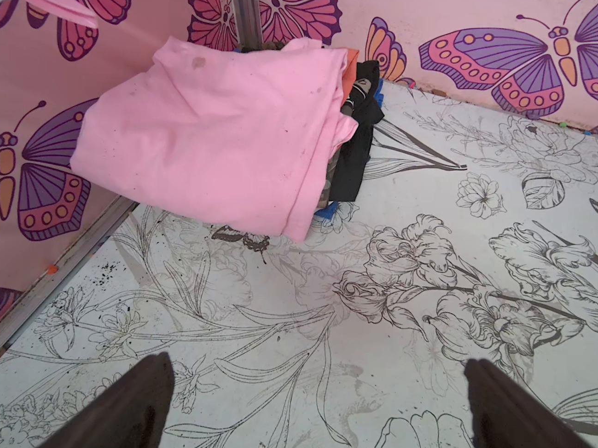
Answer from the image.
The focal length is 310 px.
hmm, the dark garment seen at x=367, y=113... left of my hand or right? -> right
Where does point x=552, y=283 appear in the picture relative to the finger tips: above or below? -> above
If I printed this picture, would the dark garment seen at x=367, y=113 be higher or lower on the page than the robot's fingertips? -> higher
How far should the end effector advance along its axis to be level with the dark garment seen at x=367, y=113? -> 330 millimeters
